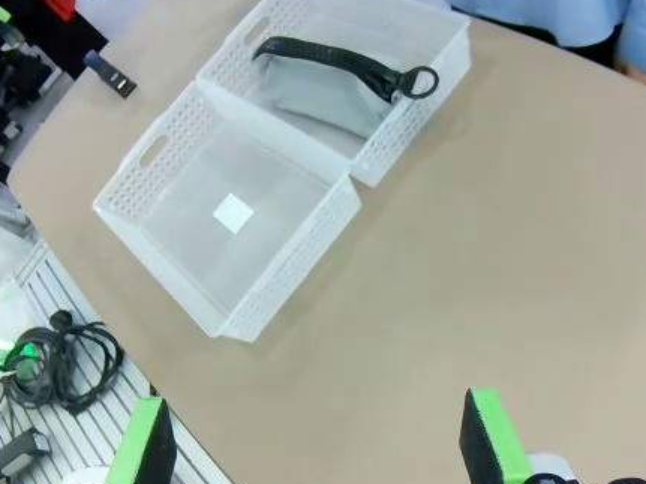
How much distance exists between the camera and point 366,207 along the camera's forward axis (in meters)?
0.585

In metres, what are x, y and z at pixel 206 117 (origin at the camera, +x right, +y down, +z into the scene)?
(-0.156, -0.167, 0.708)

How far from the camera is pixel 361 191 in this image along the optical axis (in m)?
0.595

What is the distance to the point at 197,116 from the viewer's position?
69.8 centimetres

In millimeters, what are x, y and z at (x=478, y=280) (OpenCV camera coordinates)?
(148, 37, 503)

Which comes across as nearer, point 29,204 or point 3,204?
point 29,204

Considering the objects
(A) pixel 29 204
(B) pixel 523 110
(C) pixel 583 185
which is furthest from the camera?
(A) pixel 29 204

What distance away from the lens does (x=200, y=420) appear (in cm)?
56.0

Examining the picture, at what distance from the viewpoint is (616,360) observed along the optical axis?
422 millimetres

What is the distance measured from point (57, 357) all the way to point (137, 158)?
1.347 feet

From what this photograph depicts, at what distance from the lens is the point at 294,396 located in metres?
0.530

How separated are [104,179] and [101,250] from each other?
12.7cm

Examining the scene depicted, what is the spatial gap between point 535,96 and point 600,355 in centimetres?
28.8

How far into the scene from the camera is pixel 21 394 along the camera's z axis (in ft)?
2.704

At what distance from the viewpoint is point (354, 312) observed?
0.541 meters

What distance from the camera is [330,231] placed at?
0.561 meters

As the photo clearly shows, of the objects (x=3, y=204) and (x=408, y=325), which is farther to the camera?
(x=3, y=204)

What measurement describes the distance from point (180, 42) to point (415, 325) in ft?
2.076

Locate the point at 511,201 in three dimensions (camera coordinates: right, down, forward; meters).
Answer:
(0.188, -0.041, 0.521)

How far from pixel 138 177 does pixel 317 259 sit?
0.907ft

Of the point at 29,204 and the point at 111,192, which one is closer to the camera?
the point at 111,192

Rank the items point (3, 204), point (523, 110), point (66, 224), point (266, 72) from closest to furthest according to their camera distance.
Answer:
1. point (523, 110)
2. point (266, 72)
3. point (66, 224)
4. point (3, 204)

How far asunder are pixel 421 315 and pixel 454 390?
80 mm
